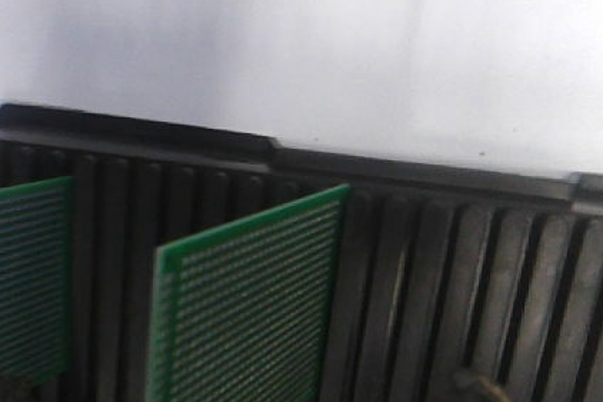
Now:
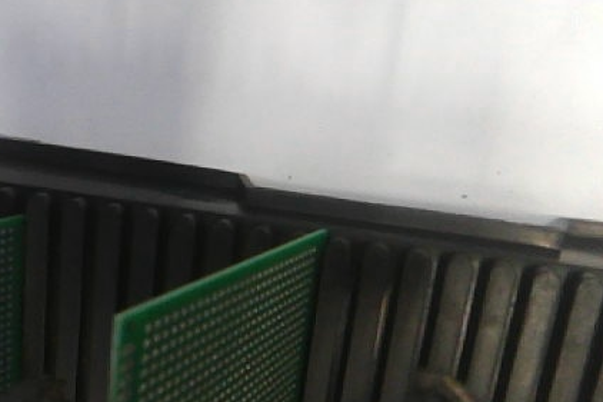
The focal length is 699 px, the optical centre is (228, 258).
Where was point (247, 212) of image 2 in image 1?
[276, 170]
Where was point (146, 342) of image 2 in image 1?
[183, 274]
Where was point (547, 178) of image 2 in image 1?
[562, 135]
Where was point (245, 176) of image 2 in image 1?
[274, 139]
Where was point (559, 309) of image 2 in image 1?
[568, 256]
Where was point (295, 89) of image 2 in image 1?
[320, 56]
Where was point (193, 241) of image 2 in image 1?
[226, 197]
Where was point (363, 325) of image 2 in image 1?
[383, 273]
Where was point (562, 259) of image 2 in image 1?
[574, 209]
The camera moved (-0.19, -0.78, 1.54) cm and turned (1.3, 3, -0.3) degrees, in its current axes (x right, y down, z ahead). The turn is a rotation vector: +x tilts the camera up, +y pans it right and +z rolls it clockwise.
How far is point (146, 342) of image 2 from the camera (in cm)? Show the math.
Same point in image 1: (183, 274)
Lens distortion: small
Without the rotation = (183, 274) rotated by (-1.3, -3, 0.3) degrees = (146, 290)
Shift in y = 290 - 342 = -52 px
Pixels from centre = 290 - 258 = 32 px
Depth = (focal length * move down - pixels from centre * move ahead) / shift = (699 * (-0.78) - 32 * 1.54) / (-52) = (-545.22 - 49.28) / (-52) = -594.5 / (-52) = 11.4 cm
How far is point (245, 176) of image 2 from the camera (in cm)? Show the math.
Same point in image 1: (274, 139)
Lens distortion: small
Without the rotation = (274, 139) rotated by (-1.3, -3, 0.3) degrees = (238, 156)
Shift in y = 156 - 176 = -20 px
Pixels from centre = 156 - 258 = -102 px
Depth = (focal length * move down - pixels from centre * move ahead) / shift = (699 * (-0.78) - (-102) * 1.54) / (-20) = (-545.22 - (-157.08)) / (-20) = -388.14 / (-20) = 19.4 cm
